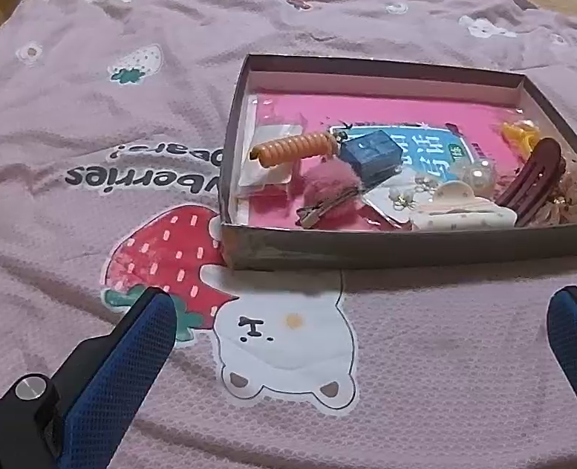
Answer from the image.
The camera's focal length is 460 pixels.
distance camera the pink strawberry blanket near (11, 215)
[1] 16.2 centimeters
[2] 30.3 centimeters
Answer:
2
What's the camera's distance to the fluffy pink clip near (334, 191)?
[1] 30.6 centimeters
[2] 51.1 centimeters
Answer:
1
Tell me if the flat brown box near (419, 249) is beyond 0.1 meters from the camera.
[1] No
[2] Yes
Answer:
2
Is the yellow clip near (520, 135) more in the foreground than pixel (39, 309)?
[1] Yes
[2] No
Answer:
2
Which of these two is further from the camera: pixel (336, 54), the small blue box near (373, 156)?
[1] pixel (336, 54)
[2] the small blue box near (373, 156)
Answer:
1
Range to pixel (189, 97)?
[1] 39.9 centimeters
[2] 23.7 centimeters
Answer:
1
